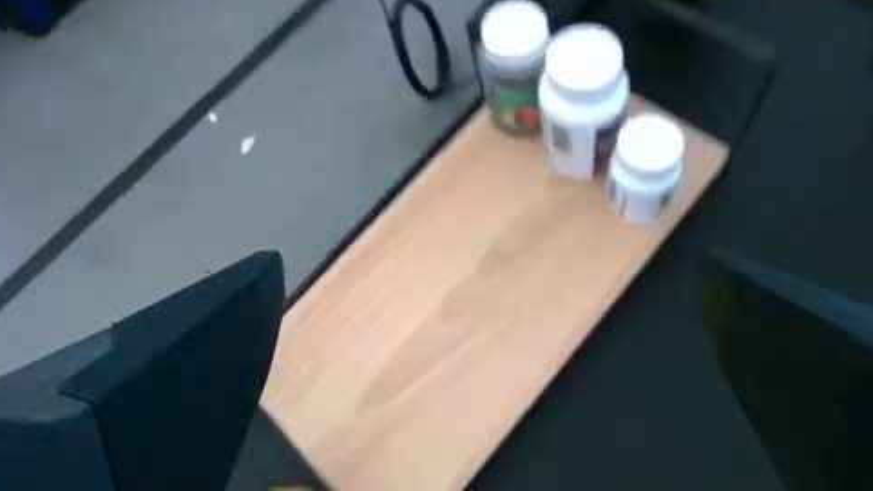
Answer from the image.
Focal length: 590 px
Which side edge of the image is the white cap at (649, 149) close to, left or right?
right
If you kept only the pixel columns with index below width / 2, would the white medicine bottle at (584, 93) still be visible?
no
